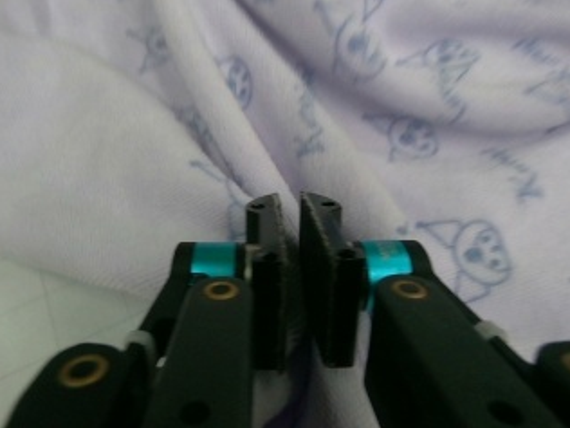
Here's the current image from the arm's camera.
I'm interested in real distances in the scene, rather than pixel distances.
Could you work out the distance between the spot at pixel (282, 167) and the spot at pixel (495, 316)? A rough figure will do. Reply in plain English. Straight-line distance, the spot at pixel (282, 167) to the spot at pixel (495, 316): 8cm.
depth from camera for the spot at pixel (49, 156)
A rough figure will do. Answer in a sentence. Relative to the camera, the spot at pixel (49, 156) sits at a depth of 13cm.
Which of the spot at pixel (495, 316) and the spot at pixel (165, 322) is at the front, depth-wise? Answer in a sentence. The spot at pixel (495, 316) and the spot at pixel (165, 322) differ in depth, and the closer of them is the spot at pixel (165, 322).
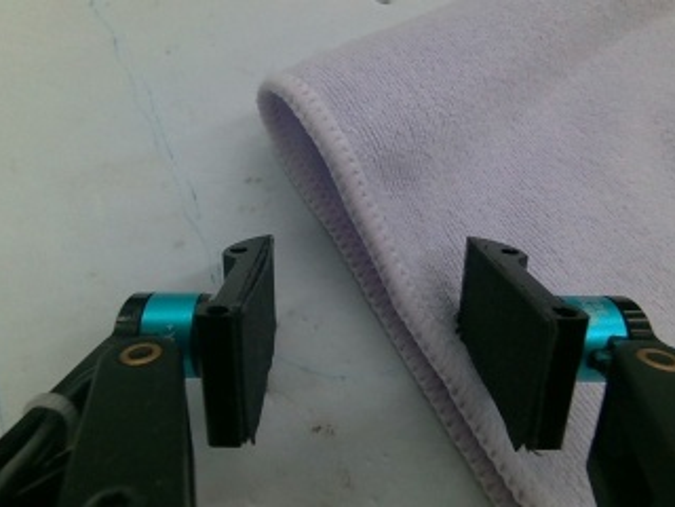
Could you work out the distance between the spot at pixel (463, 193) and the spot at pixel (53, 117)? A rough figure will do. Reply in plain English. Straight-line distance, the spot at pixel (463, 193) to the spot at pixel (53, 117): 12cm.
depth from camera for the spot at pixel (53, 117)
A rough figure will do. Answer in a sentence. Relative to the camera, the spot at pixel (53, 117) sits at a depth of 13cm.
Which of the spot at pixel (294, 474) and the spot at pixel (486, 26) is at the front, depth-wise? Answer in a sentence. The spot at pixel (294, 474) and the spot at pixel (486, 26) differ in depth, and the closer of them is the spot at pixel (294, 474).
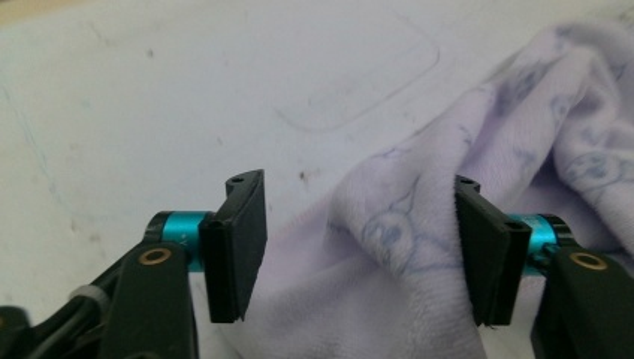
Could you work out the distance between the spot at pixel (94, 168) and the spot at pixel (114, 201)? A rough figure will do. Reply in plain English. Straight-line distance, the spot at pixel (94, 168) to the spot at pixel (114, 201): 3cm.
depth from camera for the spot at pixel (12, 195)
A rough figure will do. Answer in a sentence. Relative to the camera, the spot at pixel (12, 195) sits at a depth of 18cm.
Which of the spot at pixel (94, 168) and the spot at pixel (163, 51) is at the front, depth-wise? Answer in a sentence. The spot at pixel (94, 168) and the spot at pixel (163, 51) differ in depth, and the closer of them is the spot at pixel (94, 168).
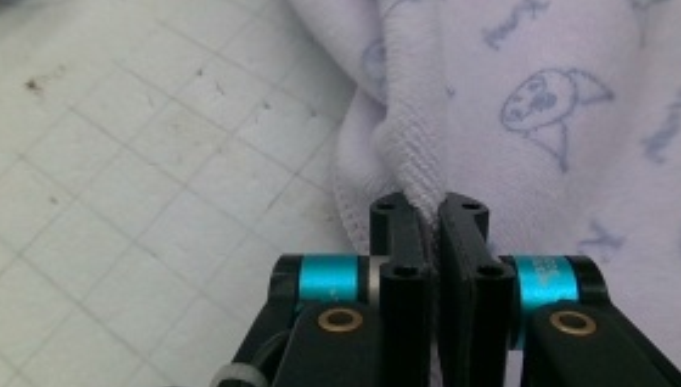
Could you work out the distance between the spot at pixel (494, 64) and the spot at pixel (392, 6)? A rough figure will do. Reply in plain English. Straight-line distance, the spot at pixel (494, 64) to the spot at pixel (392, 6): 3cm.
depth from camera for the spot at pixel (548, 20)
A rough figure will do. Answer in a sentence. Relative to the camera, the spot at pixel (548, 20) sits at a depth of 16cm.
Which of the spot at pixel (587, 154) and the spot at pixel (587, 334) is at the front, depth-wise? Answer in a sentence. The spot at pixel (587, 154) and the spot at pixel (587, 334) differ in depth, and the closer of them is the spot at pixel (587, 334).
